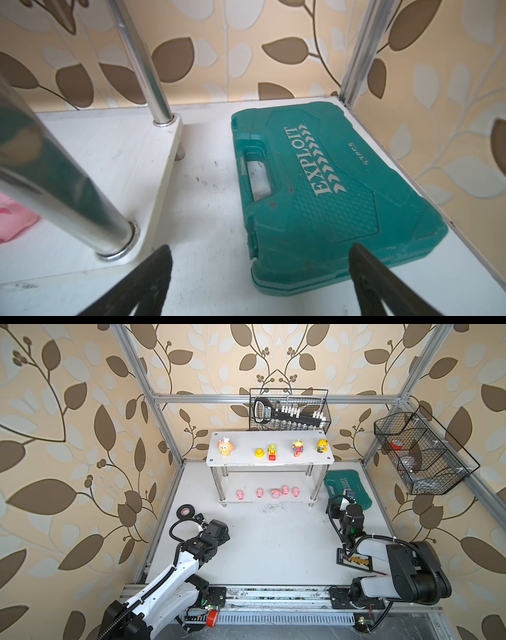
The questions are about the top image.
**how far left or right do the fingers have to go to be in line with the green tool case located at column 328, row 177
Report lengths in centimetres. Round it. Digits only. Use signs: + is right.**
8

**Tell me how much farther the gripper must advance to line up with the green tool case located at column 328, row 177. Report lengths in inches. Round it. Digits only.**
4

